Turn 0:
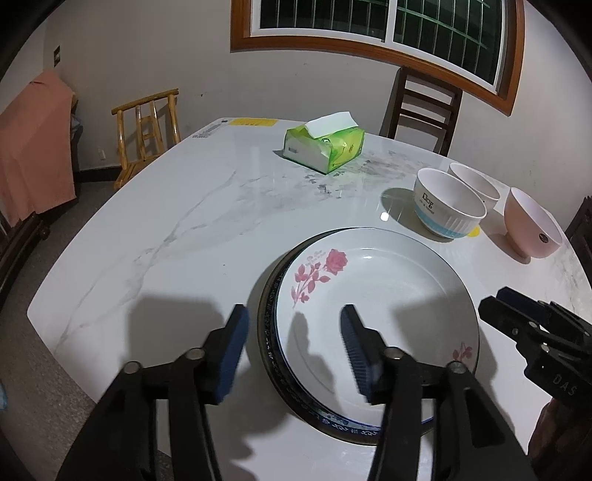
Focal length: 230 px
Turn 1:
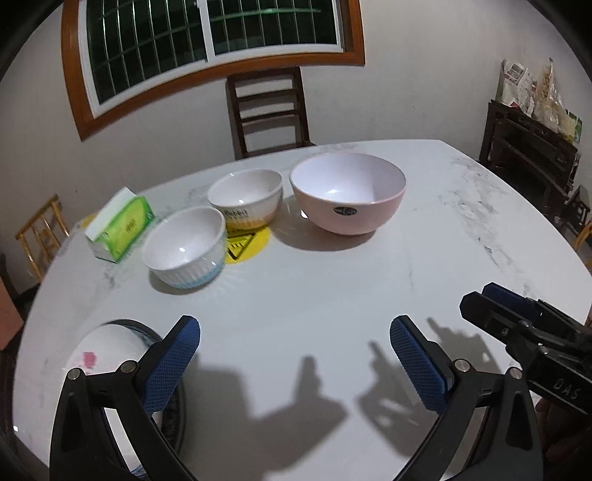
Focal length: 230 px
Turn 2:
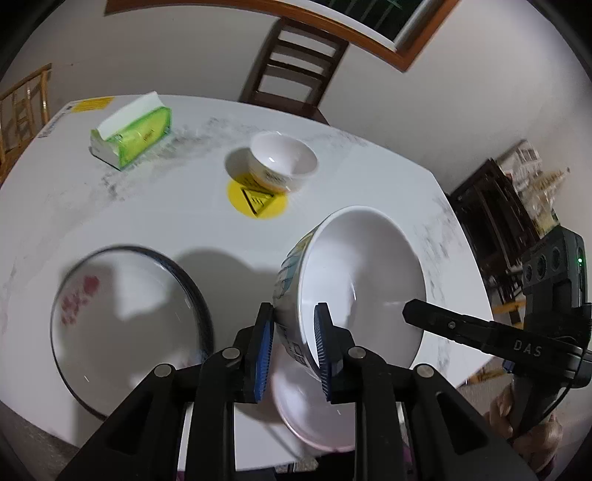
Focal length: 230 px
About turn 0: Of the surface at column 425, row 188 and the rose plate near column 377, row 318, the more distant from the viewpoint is the surface at column 425, row 188.
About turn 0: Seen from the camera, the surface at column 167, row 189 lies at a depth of 32 cm.
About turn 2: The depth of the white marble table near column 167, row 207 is 28 cm.
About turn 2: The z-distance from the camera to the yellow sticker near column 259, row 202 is 35 cm.
